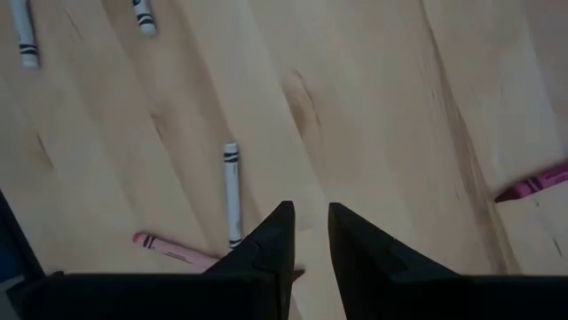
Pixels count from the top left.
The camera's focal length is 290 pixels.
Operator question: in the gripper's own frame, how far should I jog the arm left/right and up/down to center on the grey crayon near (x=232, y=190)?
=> 4.7cm to the left; 3.1cm down
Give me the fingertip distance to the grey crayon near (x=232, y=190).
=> 9.7cm
